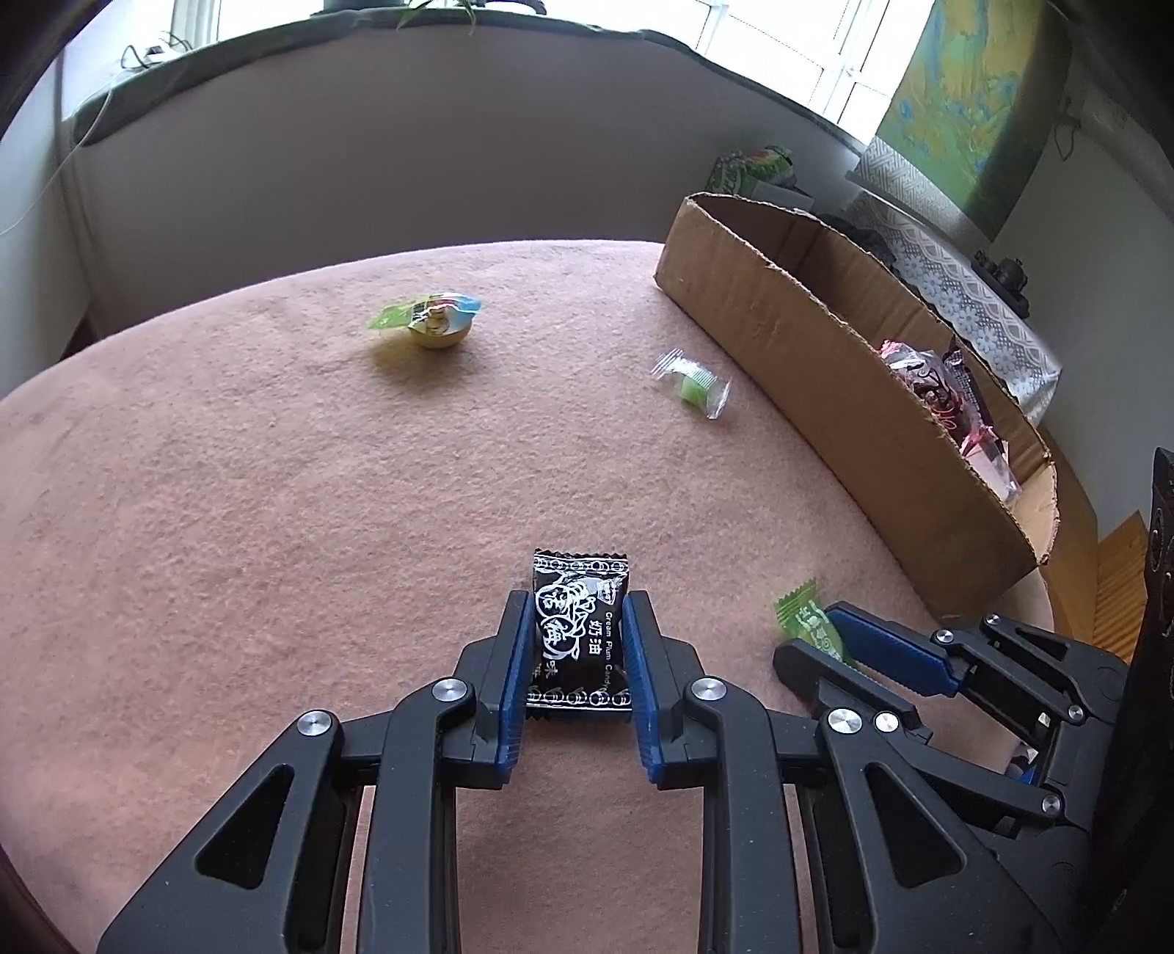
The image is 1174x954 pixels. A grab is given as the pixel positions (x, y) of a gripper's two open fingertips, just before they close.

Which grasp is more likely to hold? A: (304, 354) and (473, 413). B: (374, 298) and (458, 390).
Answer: B

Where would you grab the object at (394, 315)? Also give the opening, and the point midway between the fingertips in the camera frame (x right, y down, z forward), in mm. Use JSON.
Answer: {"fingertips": [[423, 385], [429, 293]], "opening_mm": 68, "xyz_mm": [-67, -68, 182]}

